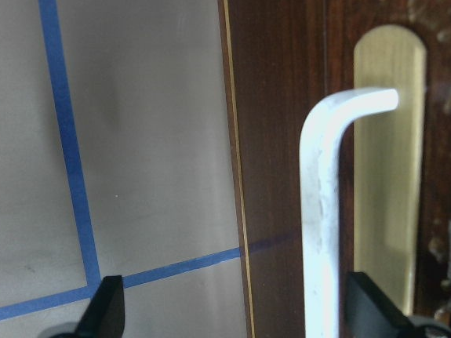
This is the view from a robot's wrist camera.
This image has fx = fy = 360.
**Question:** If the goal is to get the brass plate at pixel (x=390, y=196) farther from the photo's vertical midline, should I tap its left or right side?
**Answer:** Left

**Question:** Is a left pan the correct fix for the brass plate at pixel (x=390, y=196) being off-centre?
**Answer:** No

